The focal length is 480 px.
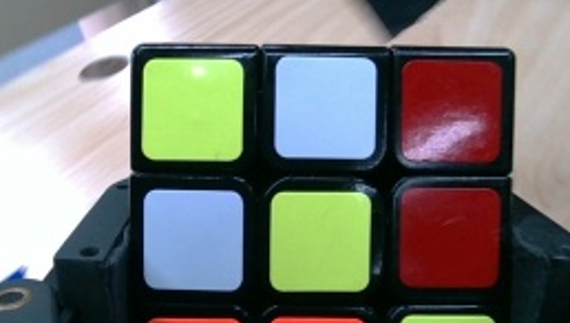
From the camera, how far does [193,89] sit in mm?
77

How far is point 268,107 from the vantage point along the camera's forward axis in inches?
3.06

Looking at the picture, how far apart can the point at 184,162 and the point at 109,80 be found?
387 millimetres

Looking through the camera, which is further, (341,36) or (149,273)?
(341,36)

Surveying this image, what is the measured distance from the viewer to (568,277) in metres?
0.071

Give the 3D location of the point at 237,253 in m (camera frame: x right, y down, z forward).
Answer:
(-0.008, 0.015, 0.077)

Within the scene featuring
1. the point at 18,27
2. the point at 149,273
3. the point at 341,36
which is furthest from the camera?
the point at 18,27

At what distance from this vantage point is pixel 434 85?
7.9 centimetres

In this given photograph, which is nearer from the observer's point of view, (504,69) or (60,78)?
(504,69)

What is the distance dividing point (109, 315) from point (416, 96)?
59 millimetres

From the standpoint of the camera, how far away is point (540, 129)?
0.948 ft

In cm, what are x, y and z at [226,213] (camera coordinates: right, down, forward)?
(-1.0, 0.8, 7.7)

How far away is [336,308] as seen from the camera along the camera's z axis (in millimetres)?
77

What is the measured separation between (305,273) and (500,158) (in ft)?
0.119

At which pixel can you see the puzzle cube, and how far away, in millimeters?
(321, 233), 77 millimeters

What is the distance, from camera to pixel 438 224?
0.256 feet

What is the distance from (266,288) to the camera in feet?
0.253

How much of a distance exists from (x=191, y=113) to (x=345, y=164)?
1.03 inches
